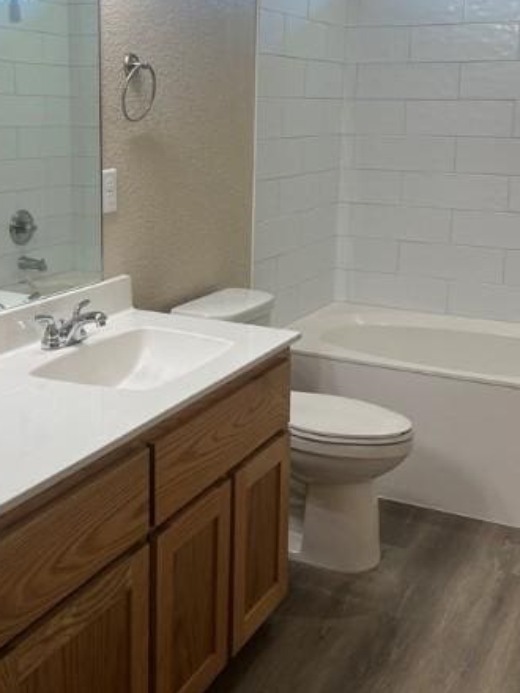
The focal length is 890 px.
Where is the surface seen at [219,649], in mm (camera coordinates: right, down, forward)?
(-96, 691, 2139)

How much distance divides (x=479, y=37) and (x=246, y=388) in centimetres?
228

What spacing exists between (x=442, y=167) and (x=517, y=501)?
4.77ft

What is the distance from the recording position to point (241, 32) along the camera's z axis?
296cm

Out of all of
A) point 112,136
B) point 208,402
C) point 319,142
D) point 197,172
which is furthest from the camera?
point 319,142

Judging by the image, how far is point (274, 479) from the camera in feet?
7.57

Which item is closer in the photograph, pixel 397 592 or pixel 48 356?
pixel 48 356

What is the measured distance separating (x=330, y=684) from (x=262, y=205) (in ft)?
5.58

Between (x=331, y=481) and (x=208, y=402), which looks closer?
(x=208, y=402)

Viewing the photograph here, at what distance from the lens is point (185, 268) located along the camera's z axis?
2834mm

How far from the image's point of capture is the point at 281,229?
352 centimetres

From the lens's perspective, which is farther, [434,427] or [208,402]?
[434,427]

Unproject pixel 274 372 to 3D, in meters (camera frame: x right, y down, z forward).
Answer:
(0.04, 0.06, 2.23)

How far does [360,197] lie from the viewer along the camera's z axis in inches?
159

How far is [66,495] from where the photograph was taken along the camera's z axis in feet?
4.87

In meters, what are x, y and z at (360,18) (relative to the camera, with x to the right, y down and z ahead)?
(0.45, -1.45, 3.84)

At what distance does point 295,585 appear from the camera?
2743 mm

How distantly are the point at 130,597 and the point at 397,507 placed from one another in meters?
1.75

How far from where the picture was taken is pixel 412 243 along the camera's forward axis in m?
3.98

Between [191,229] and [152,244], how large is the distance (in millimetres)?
239

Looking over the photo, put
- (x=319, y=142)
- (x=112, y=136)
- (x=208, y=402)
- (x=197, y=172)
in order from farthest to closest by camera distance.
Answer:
(x=319, y=142), (x=197, y=172), (x=112, y=136), (x=208, y=402)

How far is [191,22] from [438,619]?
189 centimetres

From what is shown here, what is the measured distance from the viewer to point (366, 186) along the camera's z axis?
4.01m
